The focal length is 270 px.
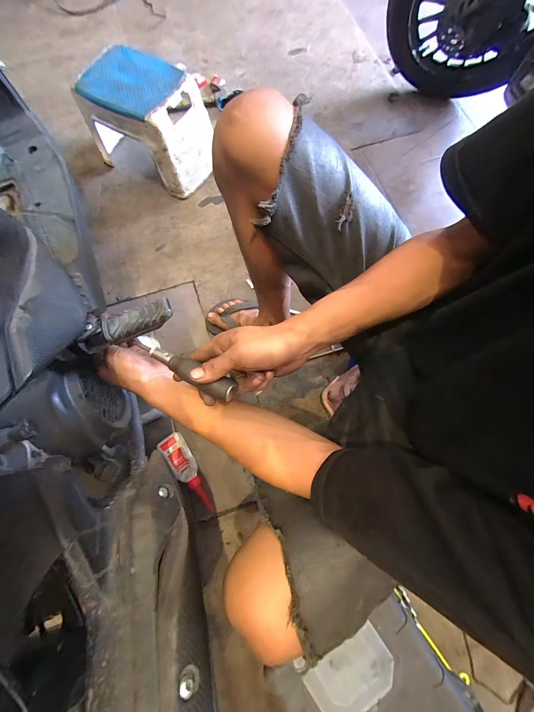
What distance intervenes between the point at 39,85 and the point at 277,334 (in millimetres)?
1819

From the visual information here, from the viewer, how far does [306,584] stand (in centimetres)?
25.9

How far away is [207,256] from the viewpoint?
805 mm

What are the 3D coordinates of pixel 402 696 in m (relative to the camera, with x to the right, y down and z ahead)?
(0.189, 0.474, 0.374)

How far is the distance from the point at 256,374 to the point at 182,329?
0.508 meters

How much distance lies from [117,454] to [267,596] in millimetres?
317

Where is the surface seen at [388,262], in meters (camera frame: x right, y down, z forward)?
(0.144, -0.112, 0.318)

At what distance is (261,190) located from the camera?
12.29 inches

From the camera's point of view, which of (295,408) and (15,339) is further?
(295,408)

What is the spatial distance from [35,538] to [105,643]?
0.432 feet

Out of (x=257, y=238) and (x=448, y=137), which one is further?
(x=448, y=137)

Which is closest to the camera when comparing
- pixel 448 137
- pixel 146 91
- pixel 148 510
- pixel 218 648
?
pixel 148 510

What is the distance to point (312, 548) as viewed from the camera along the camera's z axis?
27.5 centimetres

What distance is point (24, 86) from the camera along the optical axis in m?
1.188

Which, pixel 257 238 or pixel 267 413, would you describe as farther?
pixel 257 238

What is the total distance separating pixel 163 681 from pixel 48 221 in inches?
24.30

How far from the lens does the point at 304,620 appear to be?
248 millimetres

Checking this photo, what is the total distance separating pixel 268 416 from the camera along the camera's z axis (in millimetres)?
338

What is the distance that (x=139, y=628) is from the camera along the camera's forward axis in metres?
0.268

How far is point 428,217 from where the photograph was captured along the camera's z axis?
0.807 metres

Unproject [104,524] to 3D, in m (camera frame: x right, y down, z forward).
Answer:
(-0.201, 0.210, 0.333)

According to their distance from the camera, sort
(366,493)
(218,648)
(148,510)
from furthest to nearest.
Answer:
(218,648) > (148,510) > (366,493)

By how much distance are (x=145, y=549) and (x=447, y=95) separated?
1530 mm
